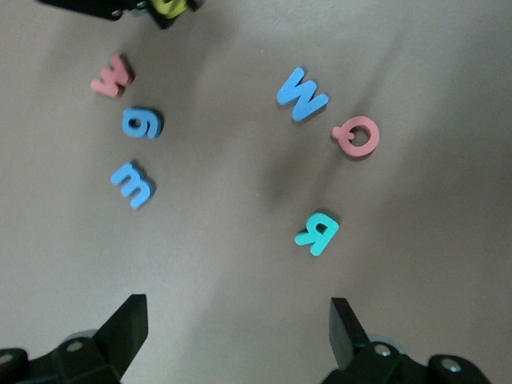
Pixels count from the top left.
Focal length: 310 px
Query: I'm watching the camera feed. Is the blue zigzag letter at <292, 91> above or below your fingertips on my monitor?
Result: above
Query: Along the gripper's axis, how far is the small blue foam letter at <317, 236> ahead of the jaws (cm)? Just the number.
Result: 10.3
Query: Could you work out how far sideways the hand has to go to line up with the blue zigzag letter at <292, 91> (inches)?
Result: 1.5 right
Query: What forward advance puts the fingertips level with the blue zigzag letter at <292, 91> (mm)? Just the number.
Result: 106
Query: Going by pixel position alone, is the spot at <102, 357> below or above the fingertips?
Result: below
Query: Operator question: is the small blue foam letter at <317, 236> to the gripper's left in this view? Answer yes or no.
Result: no
